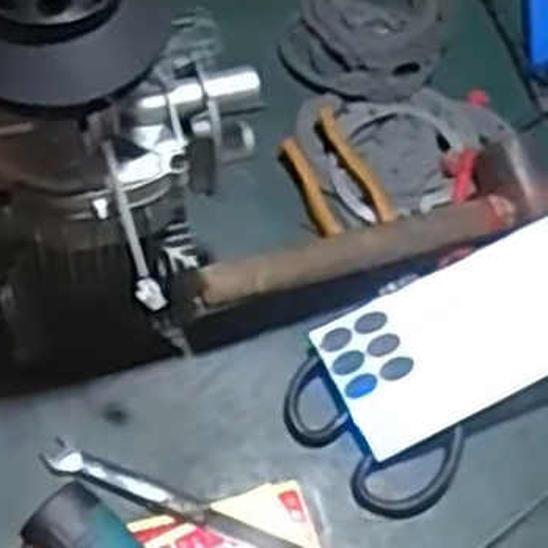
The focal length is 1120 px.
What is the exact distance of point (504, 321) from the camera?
0.753 meters

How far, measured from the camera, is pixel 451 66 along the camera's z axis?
886 mm

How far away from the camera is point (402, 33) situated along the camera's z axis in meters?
0.898

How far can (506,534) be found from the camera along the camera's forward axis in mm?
735

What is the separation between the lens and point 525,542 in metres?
0.735

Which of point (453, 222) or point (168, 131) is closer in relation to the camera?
point (168, 131)

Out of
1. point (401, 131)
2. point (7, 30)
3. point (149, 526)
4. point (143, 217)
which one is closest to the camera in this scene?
point (7, 30)

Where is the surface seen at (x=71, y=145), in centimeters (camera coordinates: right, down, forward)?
(-10.7, -6.8, 58.5)

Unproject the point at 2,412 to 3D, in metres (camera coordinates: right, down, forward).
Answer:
(-0.182, 0.093, 0.748)

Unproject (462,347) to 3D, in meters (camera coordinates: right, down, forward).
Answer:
(0.123, 0.048, 0.751)

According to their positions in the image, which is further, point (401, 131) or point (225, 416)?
point (401, 131)

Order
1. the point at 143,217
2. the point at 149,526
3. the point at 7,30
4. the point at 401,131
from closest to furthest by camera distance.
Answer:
1. the point at 7,30
2. the point at 143,217
3. the point at 149,526
4. the point at 401,131

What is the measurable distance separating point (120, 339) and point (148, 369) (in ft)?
0.093

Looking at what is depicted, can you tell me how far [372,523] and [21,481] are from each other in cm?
22.9

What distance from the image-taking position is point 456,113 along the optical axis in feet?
2.846

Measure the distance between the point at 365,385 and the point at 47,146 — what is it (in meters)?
0.283

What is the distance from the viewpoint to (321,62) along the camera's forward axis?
0.892m

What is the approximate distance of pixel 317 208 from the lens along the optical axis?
0.831 meters

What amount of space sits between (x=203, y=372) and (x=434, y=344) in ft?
0.513

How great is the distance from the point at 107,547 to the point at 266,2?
1.551ft

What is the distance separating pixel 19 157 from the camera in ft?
1.928

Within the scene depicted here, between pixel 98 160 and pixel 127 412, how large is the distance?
0.234 metres

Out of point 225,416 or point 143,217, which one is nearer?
point 143,217
